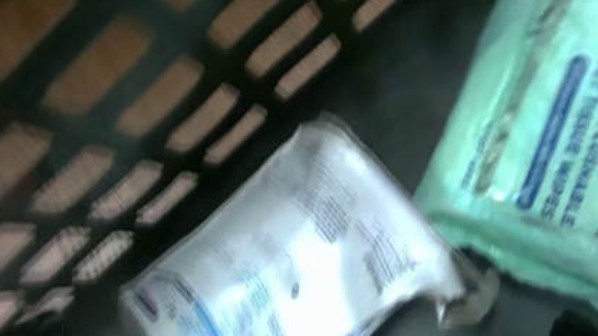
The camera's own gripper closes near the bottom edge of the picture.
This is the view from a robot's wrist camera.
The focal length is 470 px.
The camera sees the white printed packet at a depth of 14.8cm.
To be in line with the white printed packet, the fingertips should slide 0.4cm left.
